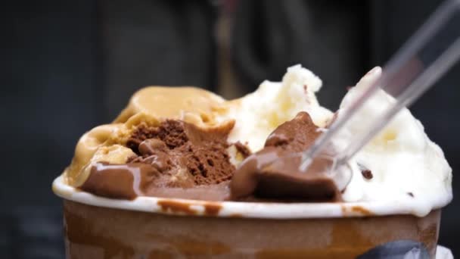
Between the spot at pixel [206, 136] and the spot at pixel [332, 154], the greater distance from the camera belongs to the spot at pixel [206, 136].
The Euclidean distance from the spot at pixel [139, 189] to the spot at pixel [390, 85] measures 0.06 meters.
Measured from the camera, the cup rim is 0.20 meters away.
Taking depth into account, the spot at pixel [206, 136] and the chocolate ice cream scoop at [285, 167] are 0.05 meters apart.
